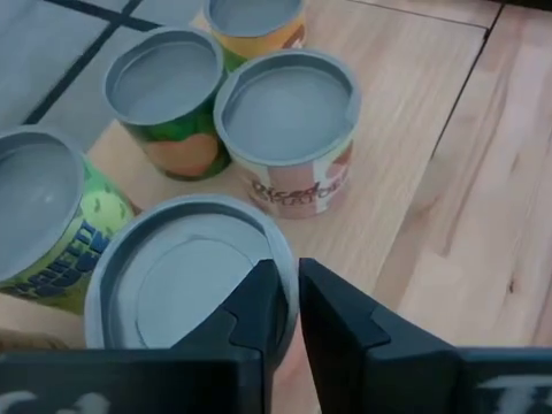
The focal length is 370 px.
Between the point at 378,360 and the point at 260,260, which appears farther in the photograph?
the point at 260,260

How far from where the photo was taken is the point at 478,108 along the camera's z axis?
0.39m

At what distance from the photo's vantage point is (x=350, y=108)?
162 millimetres

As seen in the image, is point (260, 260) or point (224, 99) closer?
point (260, 260)

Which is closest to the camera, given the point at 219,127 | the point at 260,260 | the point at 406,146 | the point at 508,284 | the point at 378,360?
the point at 378,360

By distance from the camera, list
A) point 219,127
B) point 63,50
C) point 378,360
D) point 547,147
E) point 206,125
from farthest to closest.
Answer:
1. point 63,50
2. point 547,147
3. point 206,125
4. point 219,127
5. point 378,360

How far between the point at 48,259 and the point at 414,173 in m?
0.18

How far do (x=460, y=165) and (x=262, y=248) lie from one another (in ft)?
1.05

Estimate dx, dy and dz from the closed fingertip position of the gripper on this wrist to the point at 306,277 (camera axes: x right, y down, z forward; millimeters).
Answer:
(5, -2, -15)

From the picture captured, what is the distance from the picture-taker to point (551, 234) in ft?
1.08

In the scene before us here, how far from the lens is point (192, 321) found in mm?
105

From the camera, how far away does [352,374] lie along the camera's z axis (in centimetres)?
6.5

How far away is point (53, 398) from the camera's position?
0.116 ft

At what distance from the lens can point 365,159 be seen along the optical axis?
21.6cm

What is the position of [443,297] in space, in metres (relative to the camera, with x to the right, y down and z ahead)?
(0.140, 0.076, 0.320)

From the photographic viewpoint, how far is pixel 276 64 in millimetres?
179

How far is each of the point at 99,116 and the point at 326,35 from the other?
4.639 ft

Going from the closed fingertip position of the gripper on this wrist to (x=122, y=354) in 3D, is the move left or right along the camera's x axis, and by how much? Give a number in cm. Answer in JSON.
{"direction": "left", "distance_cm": 1.8}

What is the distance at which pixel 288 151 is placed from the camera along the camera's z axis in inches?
6.21

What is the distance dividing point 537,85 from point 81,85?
1628 mm

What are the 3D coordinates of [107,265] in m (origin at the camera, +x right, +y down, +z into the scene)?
(-0.051, 0.018, 0.110)

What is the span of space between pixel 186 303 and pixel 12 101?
1.88 m

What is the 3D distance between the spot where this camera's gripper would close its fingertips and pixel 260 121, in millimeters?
82

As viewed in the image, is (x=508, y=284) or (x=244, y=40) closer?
(x=244, y=40)

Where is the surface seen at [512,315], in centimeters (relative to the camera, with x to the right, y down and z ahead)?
(18.9, 8.7, 30.7)

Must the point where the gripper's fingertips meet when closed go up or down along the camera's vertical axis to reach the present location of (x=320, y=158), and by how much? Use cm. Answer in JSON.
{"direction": "up", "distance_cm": 4.0}

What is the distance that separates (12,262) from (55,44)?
77.51 inches
